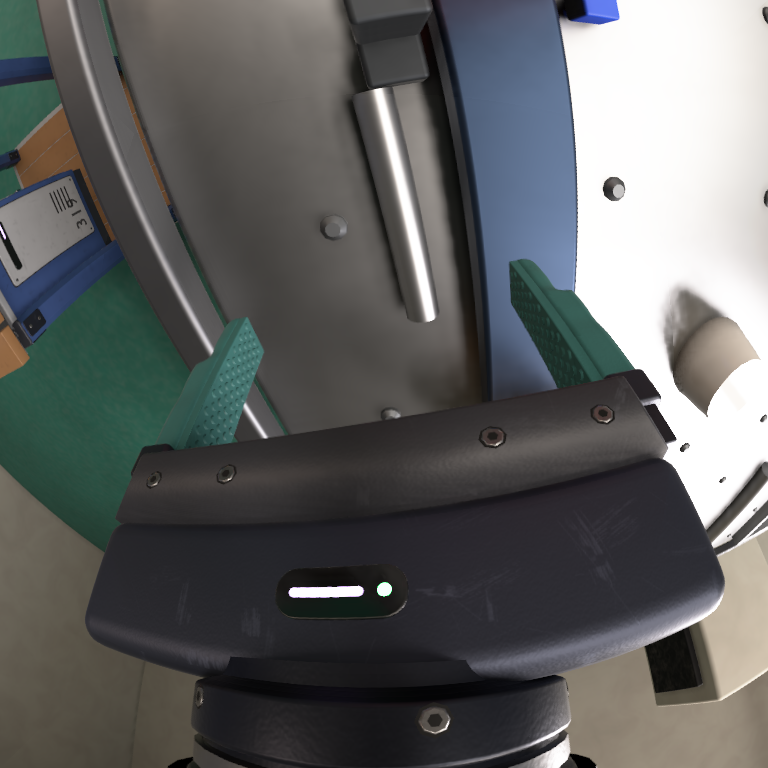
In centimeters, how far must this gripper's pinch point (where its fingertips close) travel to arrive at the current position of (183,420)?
8.7

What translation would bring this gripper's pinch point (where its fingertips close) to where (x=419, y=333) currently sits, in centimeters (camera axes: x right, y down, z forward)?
(3.5, -1.4, 18.5)

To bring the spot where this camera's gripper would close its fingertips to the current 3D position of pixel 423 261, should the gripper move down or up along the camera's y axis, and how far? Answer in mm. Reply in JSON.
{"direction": "up", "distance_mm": 58}

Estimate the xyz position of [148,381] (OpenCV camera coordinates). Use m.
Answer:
(-1.097, -0.012, 1.483)

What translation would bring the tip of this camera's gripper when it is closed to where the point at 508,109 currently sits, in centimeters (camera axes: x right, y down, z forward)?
(7.9, -13.7, 2.5)

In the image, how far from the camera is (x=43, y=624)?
1.996 meters

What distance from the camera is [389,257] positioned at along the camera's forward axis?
0.935ft

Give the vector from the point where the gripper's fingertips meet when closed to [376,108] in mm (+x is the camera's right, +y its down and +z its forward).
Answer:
(-2, -140, 37)

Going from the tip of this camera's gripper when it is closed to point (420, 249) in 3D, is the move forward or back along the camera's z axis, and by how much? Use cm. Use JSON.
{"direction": "forward", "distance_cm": 10.6}

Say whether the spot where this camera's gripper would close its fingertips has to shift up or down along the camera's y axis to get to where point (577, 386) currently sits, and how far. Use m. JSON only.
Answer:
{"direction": "down", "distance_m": 0.032}

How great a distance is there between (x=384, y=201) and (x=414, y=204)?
0.021 m

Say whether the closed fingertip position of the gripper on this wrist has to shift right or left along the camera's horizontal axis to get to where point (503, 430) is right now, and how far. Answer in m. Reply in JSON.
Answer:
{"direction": "right", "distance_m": 0.023}

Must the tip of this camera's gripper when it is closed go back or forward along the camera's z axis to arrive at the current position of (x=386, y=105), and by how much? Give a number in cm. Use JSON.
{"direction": "forward", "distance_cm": 3.7}

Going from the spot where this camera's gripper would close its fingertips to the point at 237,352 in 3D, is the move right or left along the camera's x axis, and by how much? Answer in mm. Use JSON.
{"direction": "left", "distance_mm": 55}

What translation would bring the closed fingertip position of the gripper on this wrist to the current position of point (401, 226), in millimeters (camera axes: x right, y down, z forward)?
(15, -78, 92)

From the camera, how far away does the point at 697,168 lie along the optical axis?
208 millimetres

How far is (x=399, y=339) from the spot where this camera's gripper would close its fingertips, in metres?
0.190

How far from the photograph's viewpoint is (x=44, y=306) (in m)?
0.423

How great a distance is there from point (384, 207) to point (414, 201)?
0.84 inches

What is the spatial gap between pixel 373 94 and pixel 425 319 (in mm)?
174
